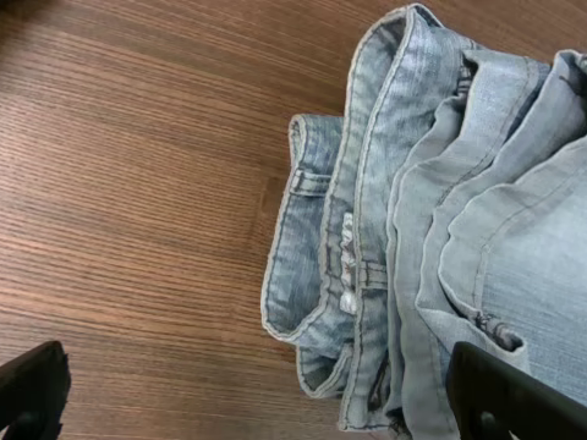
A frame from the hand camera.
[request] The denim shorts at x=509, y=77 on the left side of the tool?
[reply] No
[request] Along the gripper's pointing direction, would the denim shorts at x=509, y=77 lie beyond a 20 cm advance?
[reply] No
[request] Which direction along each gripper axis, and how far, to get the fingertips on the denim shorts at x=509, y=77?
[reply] Right by 10.9 cm, then up by 5.3 cm, then forward by 11.2 cm
